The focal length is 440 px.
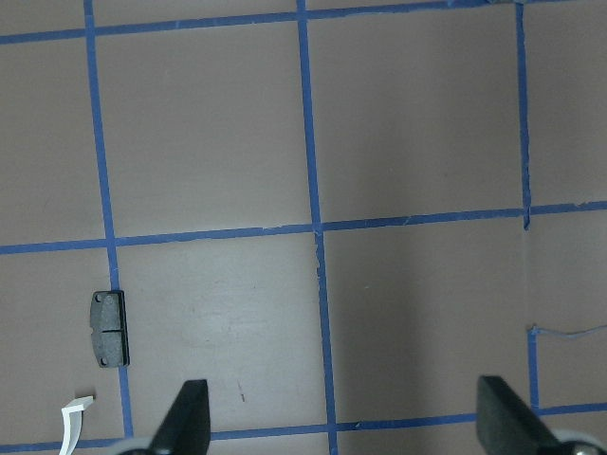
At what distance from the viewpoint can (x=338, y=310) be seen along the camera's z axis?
20.24 inches

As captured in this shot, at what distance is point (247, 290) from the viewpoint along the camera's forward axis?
0.513 meters

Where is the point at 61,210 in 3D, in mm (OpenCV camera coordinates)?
(-282, -21, 507)

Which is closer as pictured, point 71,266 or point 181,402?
point 181,402

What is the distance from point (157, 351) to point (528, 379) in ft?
1.438

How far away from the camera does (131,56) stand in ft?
1.631

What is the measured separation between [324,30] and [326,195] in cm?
18.6

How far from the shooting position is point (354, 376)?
1.702ft

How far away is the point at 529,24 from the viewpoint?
495 mm

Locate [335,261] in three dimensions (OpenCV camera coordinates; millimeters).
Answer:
(34, 37, 511)

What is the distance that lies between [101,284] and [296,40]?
360mm

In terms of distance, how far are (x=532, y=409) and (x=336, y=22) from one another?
506mm

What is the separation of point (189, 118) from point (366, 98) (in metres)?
0.203

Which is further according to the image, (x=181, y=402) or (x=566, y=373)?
(x=566, y=373)

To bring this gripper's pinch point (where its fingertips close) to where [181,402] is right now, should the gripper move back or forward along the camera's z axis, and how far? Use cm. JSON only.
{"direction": "back", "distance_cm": 3.2}

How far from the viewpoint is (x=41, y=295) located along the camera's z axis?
512 millimetres

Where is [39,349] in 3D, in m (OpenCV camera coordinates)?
(-0.314, 0.141, 0.516)

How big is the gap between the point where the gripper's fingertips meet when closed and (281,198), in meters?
0.361

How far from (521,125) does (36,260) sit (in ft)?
1.901

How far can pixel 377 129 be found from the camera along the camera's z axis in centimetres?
50.2

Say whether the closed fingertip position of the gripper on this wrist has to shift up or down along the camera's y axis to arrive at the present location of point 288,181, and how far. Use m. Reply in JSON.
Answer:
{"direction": "up", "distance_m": 0.112}

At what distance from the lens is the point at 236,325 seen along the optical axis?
51.5 centimetres

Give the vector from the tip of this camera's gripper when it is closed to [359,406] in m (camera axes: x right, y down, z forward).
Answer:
(0.051, 0.152, 0.361)

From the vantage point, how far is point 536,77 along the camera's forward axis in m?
0.498
